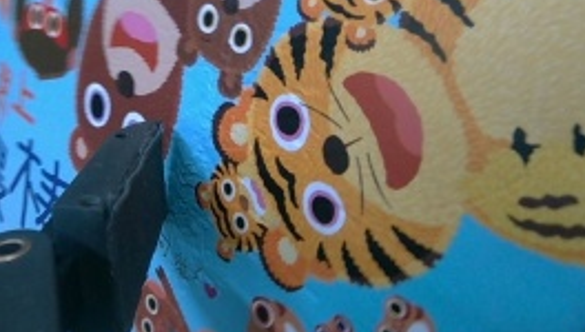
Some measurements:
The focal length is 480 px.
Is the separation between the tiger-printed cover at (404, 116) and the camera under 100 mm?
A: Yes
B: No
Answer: A
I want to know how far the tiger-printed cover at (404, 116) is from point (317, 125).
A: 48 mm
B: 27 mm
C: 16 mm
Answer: C
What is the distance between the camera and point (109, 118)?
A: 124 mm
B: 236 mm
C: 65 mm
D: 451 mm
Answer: A
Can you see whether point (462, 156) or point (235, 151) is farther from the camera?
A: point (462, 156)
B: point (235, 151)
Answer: B
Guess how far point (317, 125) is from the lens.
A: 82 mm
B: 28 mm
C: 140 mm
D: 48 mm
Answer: A
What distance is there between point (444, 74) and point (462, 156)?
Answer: 12 mm
